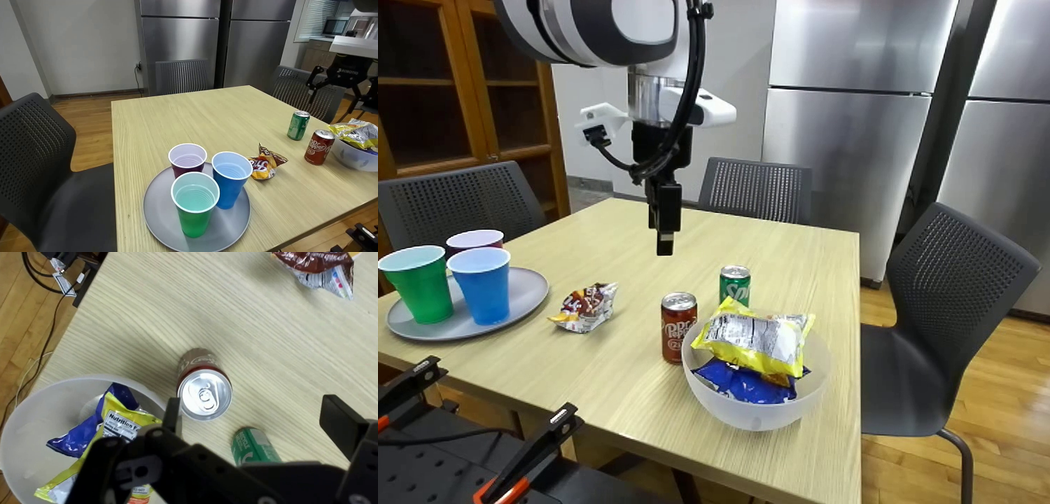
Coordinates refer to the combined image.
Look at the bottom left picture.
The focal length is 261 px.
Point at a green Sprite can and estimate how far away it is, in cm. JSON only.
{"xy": [253, 448], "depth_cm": 33.2}
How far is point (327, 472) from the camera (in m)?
0.092
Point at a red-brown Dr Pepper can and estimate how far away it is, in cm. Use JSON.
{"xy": [205, 394], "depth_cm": 25.7}
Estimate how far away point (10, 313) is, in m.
1.061
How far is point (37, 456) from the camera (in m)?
0.334
